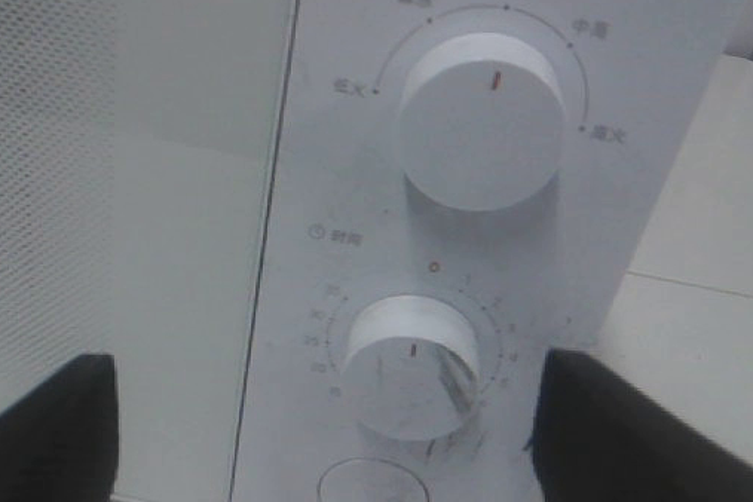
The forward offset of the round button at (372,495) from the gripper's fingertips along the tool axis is 0.092 meters.
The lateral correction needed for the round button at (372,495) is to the right.
